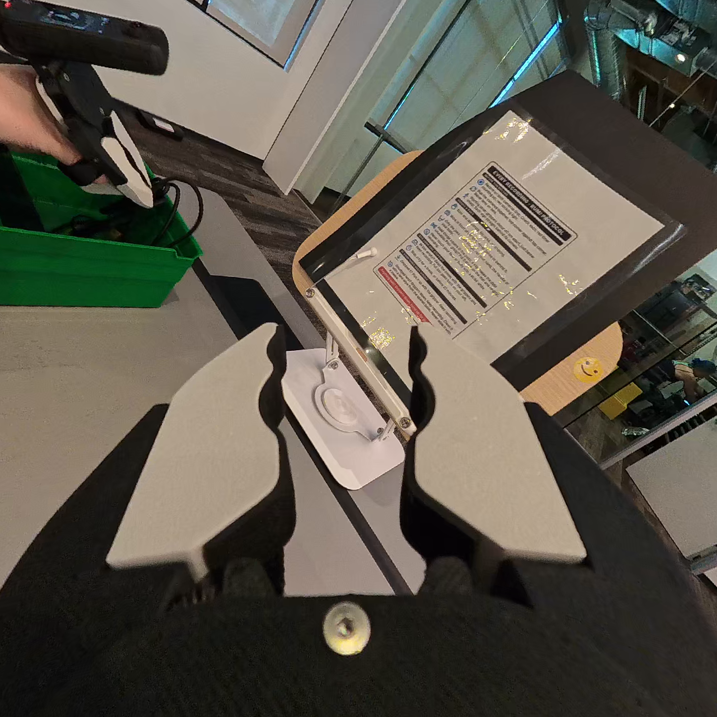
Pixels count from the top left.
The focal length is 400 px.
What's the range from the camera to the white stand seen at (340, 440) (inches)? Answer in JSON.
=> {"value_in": 21.5}
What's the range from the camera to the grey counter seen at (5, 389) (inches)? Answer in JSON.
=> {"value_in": 13.0}
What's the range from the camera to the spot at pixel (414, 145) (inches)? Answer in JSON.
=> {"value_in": 185.0}
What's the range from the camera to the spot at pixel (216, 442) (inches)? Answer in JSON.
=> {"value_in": 3.2}
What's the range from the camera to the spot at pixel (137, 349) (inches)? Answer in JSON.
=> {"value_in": 17.4}
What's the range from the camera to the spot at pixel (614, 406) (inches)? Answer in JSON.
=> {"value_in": 195.8}
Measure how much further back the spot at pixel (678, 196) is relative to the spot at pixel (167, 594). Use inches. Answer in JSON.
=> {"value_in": 14.3}
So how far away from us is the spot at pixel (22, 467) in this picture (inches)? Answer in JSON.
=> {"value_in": 12.0}
